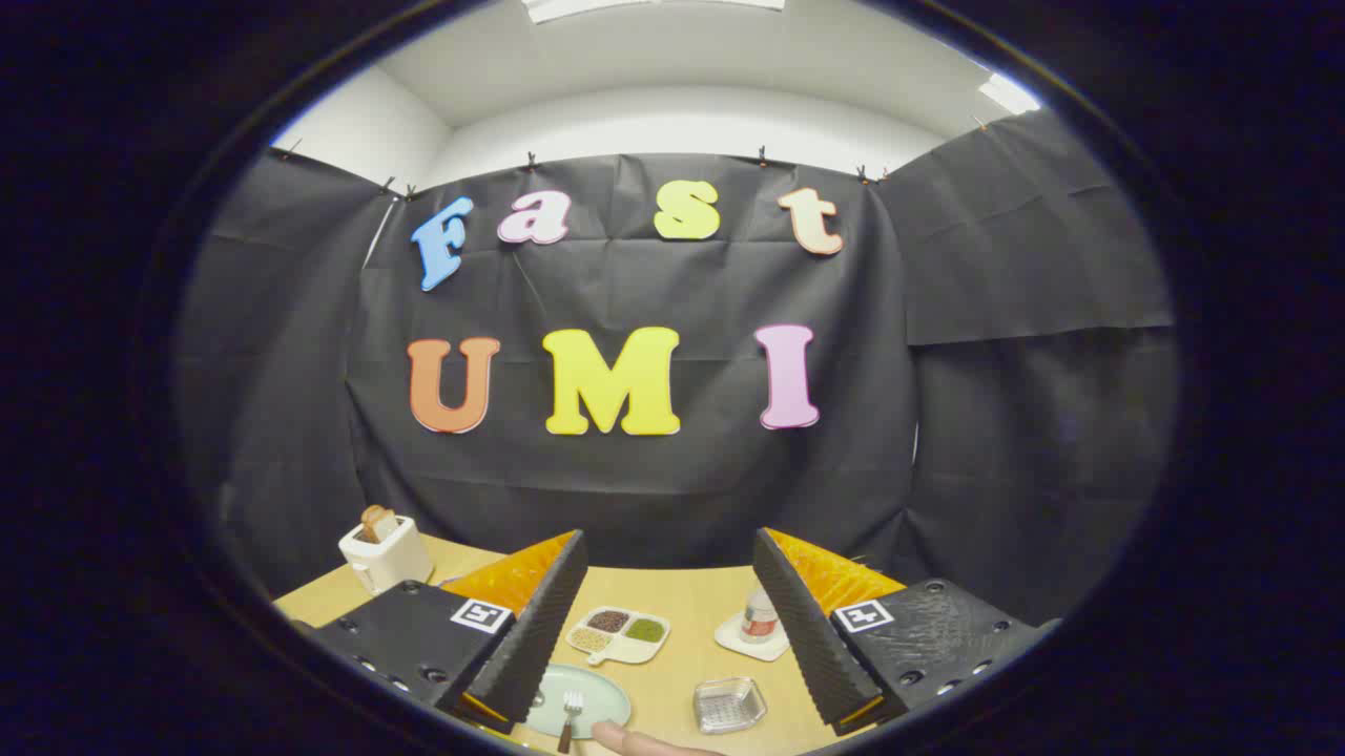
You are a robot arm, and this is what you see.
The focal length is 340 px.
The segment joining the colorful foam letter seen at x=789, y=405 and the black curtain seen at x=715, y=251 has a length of 53 cm.
